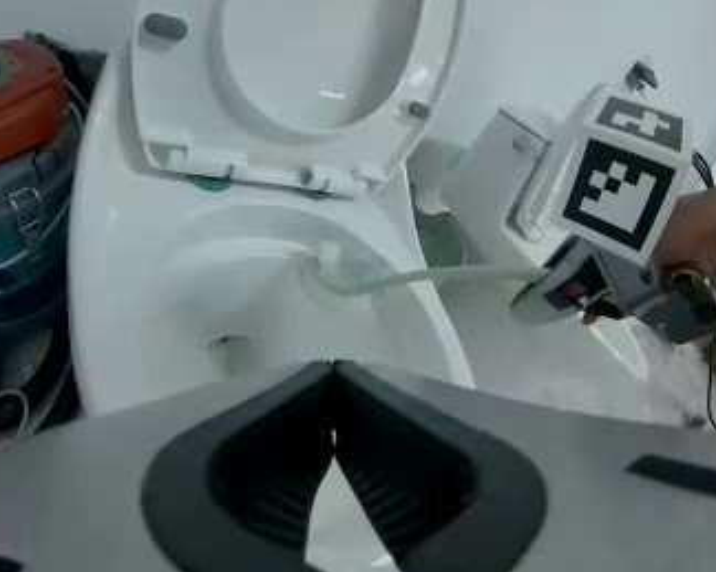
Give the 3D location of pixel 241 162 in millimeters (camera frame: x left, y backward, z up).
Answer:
(128, -334, 134)

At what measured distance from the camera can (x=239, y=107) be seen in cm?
28.9

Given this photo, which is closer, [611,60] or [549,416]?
[549,416]

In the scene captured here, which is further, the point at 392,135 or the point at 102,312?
the point at 392,135

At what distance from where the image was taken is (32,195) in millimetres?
283

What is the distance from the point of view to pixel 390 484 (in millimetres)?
93

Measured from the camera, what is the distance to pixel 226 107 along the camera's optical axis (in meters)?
0.285

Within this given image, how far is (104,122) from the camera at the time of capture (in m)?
0.225

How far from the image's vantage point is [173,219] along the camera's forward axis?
0.300 metres

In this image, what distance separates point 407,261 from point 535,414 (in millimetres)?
380

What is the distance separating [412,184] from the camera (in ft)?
2.888

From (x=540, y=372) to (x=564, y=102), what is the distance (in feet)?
3.235

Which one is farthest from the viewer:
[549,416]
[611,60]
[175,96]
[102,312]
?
[611,60]

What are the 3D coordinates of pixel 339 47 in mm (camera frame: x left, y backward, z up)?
(18, -321, 275)

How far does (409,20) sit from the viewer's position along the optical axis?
1.025 ft

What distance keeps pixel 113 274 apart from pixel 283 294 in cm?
26.4

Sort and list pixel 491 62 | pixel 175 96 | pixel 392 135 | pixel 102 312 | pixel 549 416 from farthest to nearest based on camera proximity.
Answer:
pixel 491 62 > pixel 392 135 > pixel 175 96 > pixel 102 312 > pixel 549 416

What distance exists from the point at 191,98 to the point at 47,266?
1.164 ft

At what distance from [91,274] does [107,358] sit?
0.224ft

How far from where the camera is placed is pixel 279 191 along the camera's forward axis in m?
0.399

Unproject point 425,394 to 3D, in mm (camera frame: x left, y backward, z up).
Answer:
(-19, -95, -31)

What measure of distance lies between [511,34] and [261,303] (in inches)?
38.20
